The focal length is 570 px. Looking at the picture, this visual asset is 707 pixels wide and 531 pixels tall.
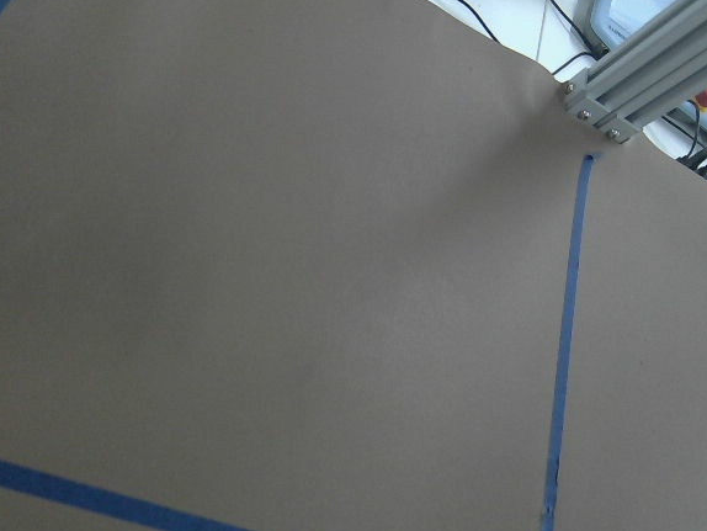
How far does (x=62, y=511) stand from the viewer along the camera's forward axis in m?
0.248

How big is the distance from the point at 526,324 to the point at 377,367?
0.121m

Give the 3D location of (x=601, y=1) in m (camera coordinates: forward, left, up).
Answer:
(0.707, -0.307, 0.326)

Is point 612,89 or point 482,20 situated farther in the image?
point 482,20

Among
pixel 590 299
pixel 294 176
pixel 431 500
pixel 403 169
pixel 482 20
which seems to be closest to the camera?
pixel 431 500

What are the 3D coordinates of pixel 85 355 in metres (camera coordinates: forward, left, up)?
(0.272, 0.126, -0.042)

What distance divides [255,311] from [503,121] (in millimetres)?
256

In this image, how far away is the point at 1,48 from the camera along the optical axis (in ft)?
0.993

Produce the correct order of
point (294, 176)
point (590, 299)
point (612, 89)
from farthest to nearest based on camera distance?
1. point (612, 89)
2. point (590, 299)
3. point (294, 176)

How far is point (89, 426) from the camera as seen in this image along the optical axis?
0.263 meters

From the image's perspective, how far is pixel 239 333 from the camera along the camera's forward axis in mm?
305

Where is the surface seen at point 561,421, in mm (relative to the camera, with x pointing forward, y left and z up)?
(375, -137, -104)

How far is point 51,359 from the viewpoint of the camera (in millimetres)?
265

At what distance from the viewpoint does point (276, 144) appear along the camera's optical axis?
35.3 cm

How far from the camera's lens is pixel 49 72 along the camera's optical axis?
1.015 feet

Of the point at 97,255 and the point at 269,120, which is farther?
the point at 269,120

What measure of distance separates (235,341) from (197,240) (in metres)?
0.059

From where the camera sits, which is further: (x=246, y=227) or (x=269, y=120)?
(x=269, y=120)

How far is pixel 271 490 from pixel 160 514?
0.172 ft

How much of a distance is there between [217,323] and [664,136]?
61.1 cm

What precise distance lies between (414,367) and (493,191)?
0.152 meters

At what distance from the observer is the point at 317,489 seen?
29.4 centimetres

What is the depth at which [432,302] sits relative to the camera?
14.28 inches
